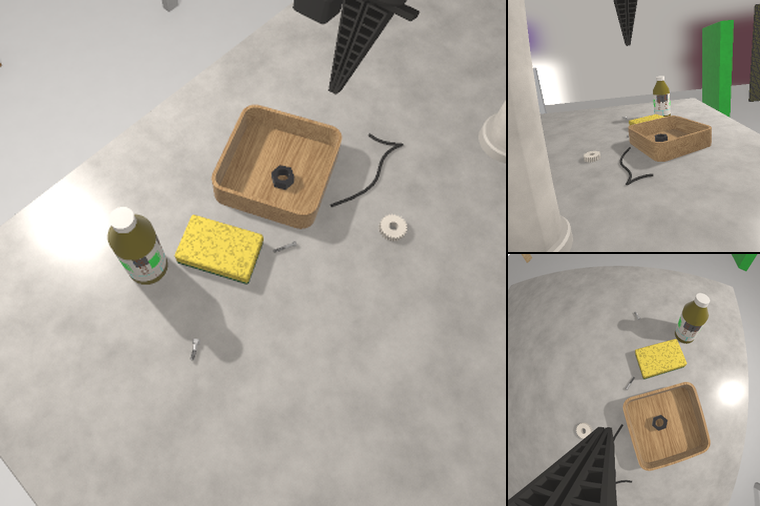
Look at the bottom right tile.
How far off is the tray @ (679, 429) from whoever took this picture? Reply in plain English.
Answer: Estimated at 327mm.
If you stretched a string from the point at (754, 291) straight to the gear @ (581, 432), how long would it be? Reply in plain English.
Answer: Looks like 2278mm.
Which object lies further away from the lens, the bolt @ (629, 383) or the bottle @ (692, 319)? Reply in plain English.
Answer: The bolt lies farther out.
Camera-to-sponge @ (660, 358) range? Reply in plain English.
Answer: I'd estimate 344mm.
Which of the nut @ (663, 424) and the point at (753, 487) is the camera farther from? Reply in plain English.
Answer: My answer is the point at (753, 487).
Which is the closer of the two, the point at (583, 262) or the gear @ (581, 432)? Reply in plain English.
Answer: The gear @ (581, 432) is the nearer one.
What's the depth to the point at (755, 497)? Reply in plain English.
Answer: I'd estimate 707mm.
